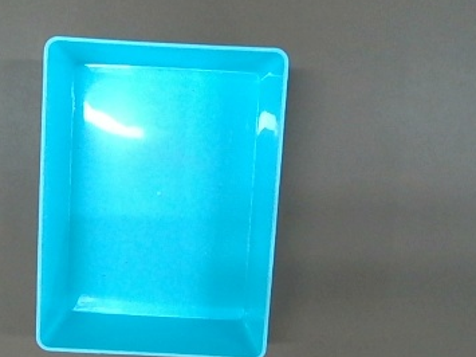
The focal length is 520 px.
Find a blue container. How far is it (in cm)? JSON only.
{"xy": [162, 134], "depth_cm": 61.8}
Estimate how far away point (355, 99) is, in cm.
61.2
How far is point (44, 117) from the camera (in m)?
0.52
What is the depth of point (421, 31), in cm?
60.4
